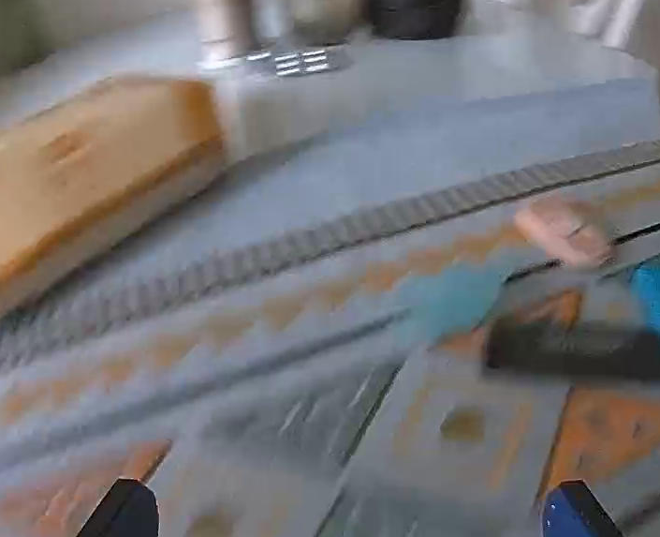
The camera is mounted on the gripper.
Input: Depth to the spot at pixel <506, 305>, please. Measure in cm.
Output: 25.4 cm
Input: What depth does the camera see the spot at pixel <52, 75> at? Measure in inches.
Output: 26.8 in
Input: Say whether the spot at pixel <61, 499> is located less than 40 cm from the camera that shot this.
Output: yes
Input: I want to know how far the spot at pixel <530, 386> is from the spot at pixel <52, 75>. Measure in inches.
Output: 28.3 in
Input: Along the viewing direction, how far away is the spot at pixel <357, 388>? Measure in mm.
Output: 224 mm
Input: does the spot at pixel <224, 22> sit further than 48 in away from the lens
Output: no
